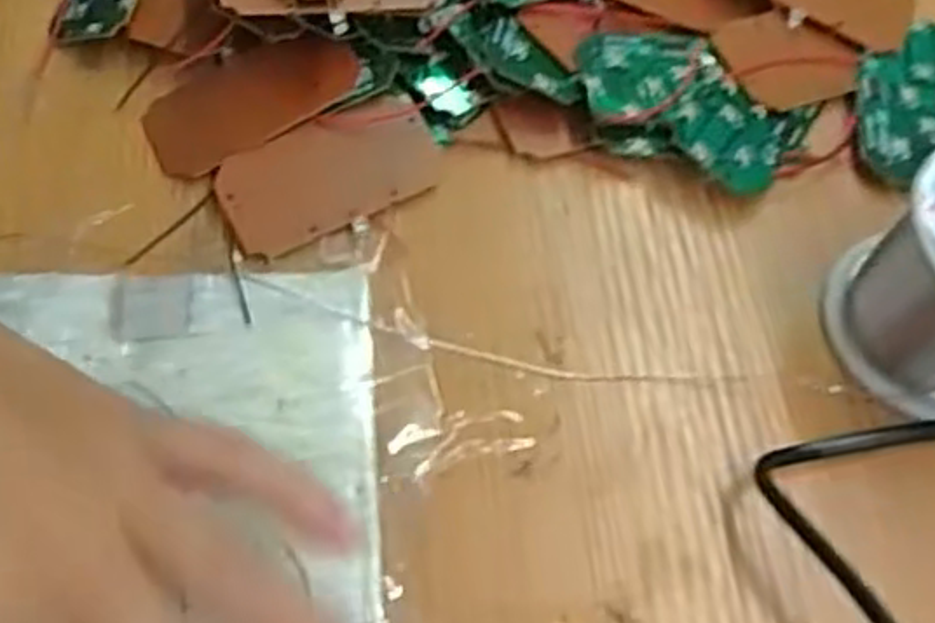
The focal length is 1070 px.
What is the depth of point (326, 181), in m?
0.354
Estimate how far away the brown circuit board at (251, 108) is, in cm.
37.0
